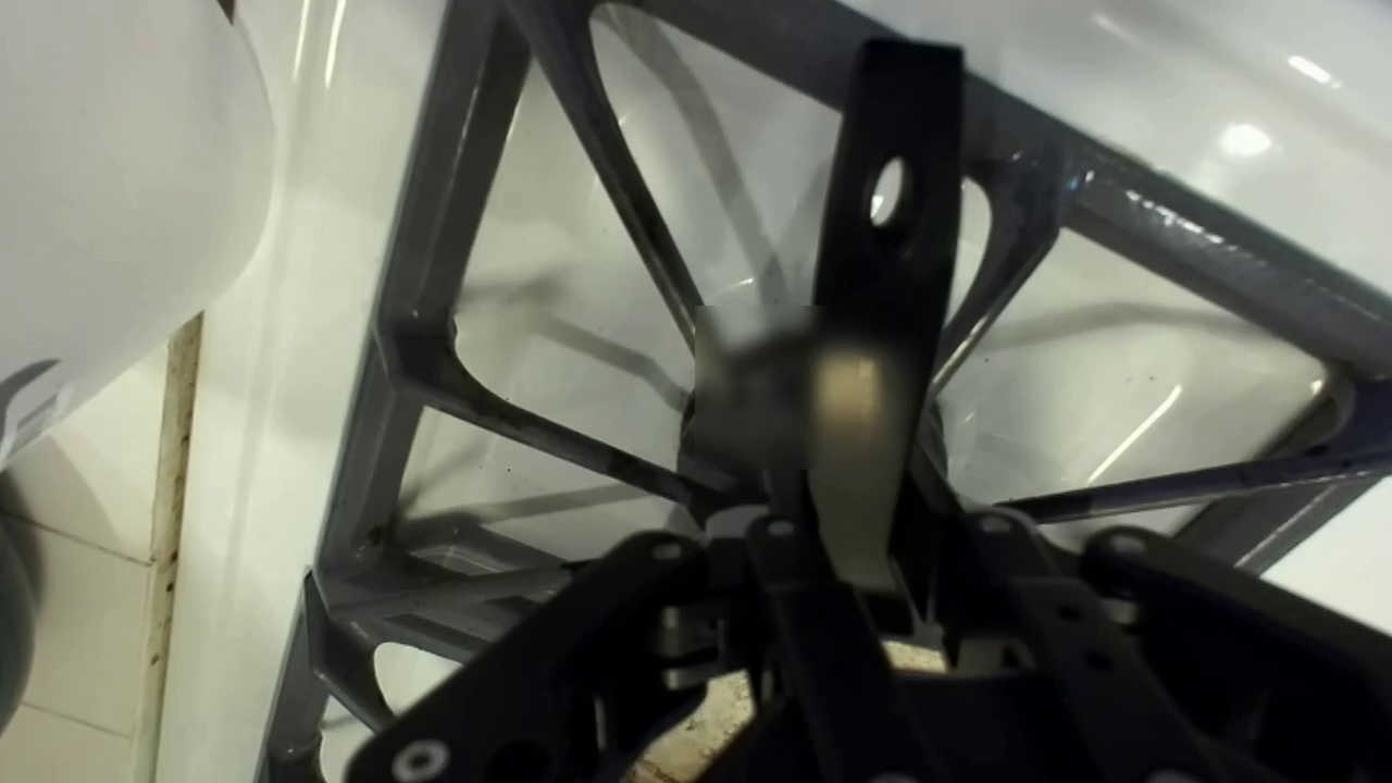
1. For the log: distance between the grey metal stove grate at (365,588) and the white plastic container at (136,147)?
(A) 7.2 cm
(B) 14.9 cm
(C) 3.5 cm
B
